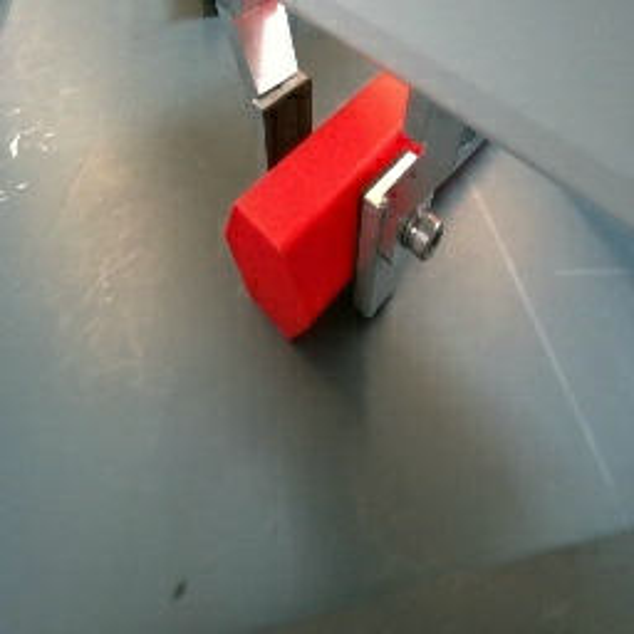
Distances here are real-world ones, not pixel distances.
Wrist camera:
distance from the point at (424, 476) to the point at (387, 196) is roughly 0.06 metres
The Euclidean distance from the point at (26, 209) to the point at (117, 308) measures 0.07 metres.
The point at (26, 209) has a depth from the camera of 0.17 metres.
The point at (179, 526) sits 0.11 metres from the camera.
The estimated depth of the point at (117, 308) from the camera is 0.15 metres.
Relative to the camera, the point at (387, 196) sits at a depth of 0.12 metres.
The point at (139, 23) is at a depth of 0.23 metres.
